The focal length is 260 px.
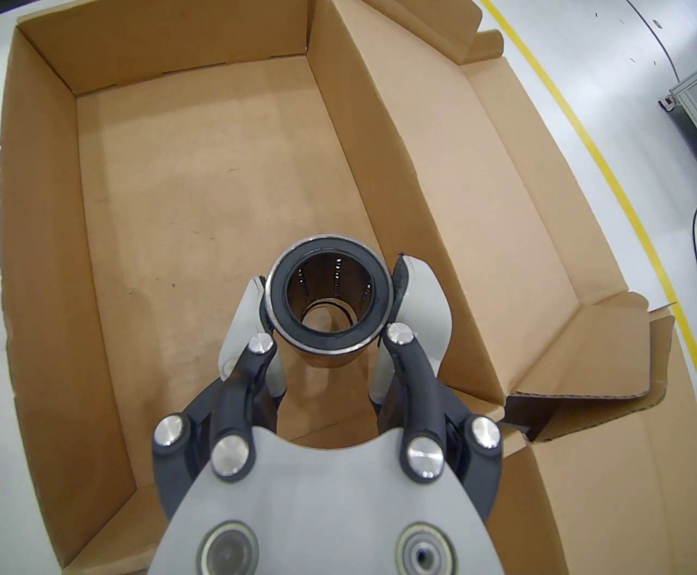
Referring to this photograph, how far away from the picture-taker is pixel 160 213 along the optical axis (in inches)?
7.42

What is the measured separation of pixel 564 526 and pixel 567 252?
0.243m

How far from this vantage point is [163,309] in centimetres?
17.5

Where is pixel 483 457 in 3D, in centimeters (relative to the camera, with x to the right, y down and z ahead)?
(3.6, 4.6, 6.3)

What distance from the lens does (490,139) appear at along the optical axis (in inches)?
10.12

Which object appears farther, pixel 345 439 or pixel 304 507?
pixel 345 439

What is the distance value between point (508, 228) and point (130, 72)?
1.081 feet

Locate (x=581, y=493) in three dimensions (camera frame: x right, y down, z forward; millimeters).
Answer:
(139, 124, 131)

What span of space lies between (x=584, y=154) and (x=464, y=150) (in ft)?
5.113

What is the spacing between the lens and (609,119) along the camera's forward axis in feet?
4.311

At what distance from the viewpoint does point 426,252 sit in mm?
155

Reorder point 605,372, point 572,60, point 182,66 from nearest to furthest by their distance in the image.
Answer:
point 605,372, point 182,66, point 572,60

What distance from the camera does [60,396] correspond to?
12.0 centimetres

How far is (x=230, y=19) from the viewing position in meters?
0.191

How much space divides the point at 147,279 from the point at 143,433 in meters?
0.099

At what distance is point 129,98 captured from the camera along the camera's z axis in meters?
0.204

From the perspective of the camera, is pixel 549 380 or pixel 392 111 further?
pixel 392 111

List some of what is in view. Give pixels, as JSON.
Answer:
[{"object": "black-rimmed cylindrical bearing", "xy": [331, 297]}]
